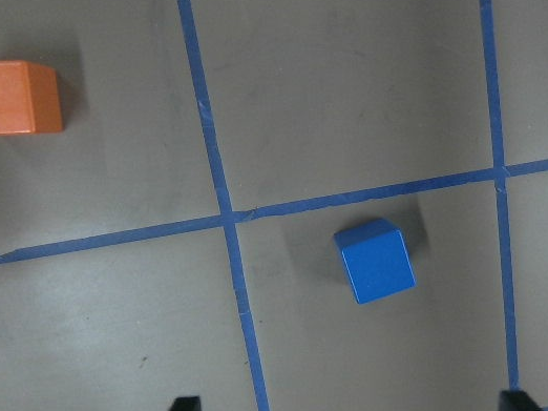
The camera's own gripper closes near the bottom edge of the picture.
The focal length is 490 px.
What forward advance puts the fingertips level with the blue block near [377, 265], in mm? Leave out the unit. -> 218
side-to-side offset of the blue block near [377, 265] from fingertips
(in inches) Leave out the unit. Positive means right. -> 1.5
